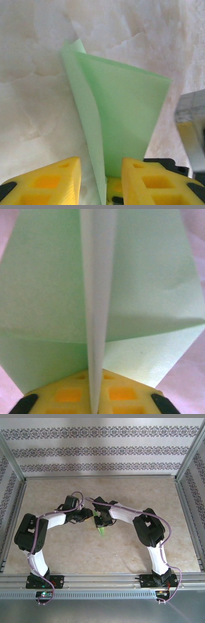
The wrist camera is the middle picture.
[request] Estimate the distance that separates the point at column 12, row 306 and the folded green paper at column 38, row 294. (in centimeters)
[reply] ~1.2 cm
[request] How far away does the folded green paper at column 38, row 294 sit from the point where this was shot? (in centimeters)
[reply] ~6.8 cm
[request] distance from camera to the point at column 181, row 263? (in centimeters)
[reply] ~7.7 cm
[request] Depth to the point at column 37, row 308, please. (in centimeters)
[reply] ~6.6 cm
